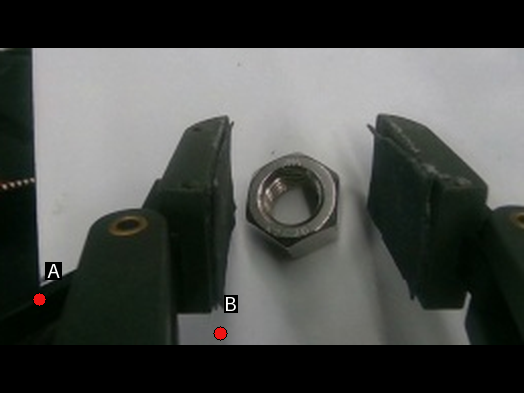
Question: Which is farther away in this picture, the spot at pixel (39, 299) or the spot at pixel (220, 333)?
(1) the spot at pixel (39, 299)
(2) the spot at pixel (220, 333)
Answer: 2

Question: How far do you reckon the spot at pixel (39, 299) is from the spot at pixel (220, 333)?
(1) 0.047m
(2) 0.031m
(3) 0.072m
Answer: 1

